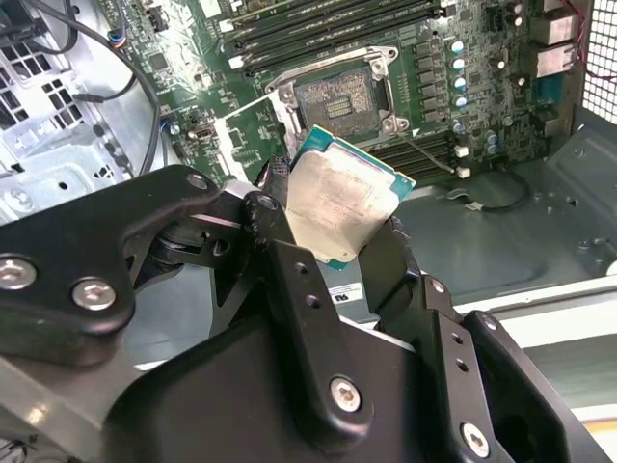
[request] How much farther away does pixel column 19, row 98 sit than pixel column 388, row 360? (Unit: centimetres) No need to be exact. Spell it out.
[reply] Seventeen centimetres.
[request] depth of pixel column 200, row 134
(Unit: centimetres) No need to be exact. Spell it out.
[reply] Thirty-one centimetres.
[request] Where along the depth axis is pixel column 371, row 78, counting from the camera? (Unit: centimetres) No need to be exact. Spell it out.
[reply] Twenty-nine centimetres.
